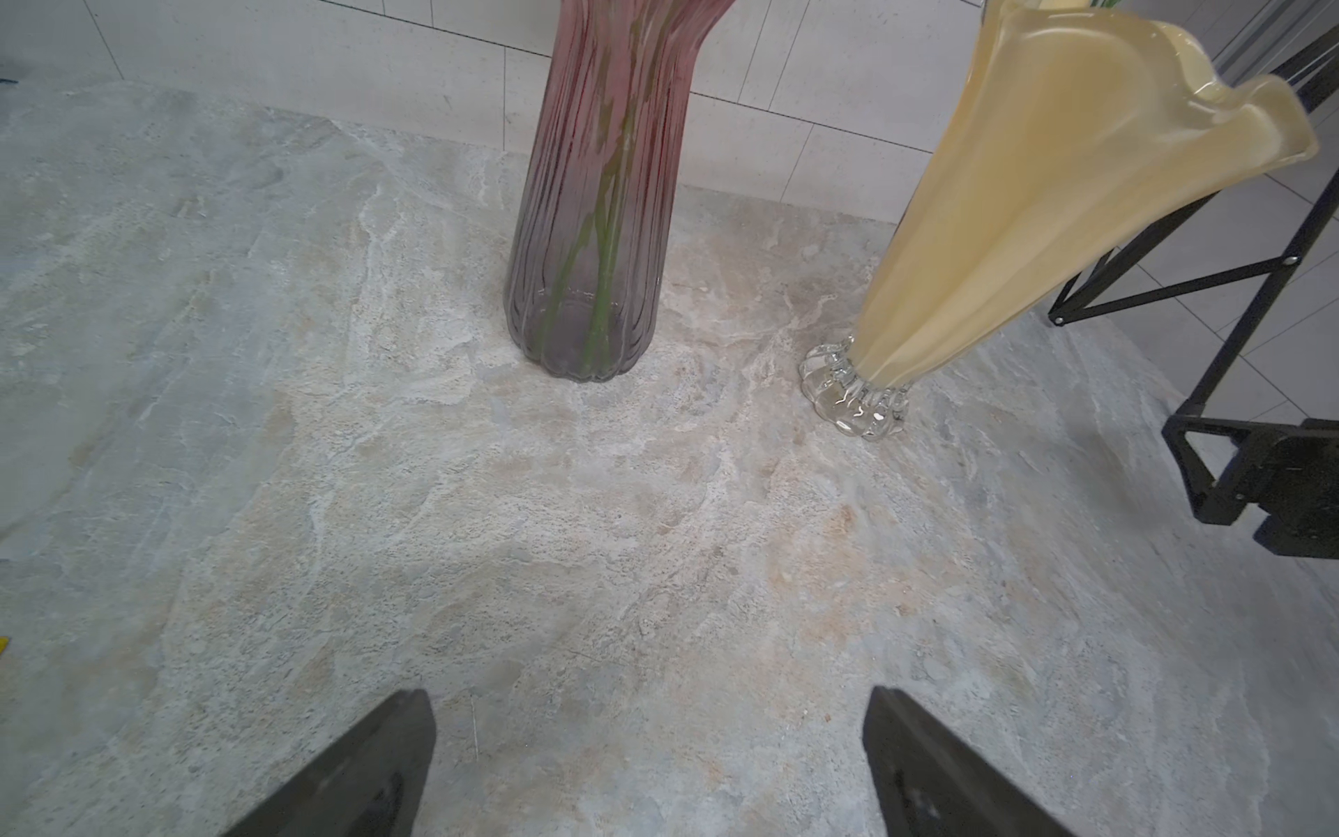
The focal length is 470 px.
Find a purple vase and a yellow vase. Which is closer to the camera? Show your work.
Purple vase: at (593, 224), depth ≈ 24.6 cm
Yellow vase: at (1099, 129), depth ≈ 19.3 cm
Comparison: 19.3 < 24.6
Answer: yellow vase
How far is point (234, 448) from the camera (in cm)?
23.7
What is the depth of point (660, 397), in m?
0.327
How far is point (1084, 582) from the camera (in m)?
0.330
